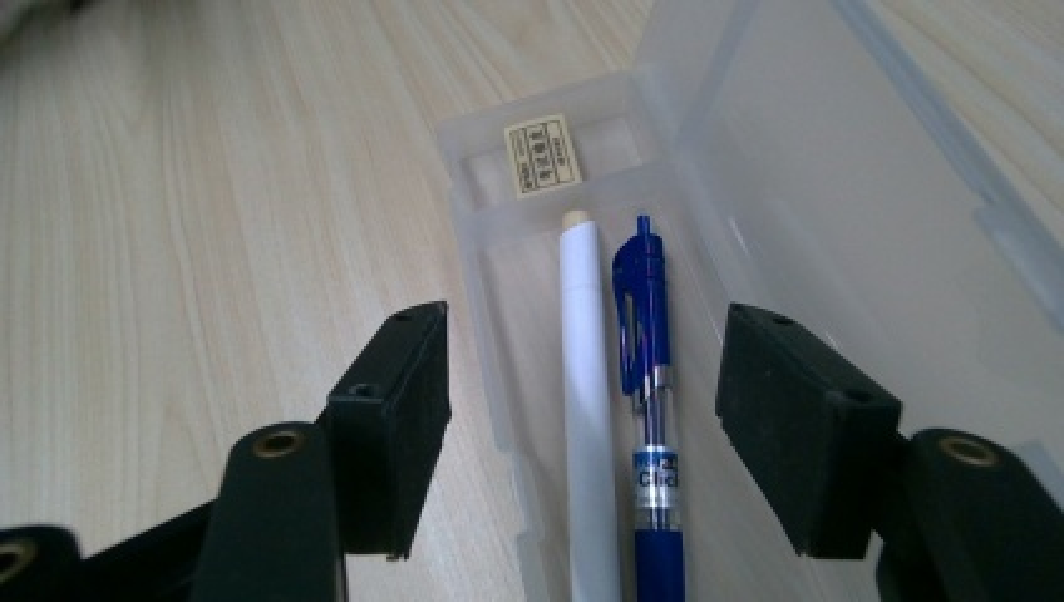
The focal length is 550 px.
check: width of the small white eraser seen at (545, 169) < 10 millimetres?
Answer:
No.
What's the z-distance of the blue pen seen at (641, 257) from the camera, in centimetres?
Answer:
It's 16.7 centimetres away.
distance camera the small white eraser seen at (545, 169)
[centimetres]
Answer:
Depth: 18.5 centimetres.
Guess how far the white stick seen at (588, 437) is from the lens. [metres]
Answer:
Roughly 0.146 metres from the viewpoint.
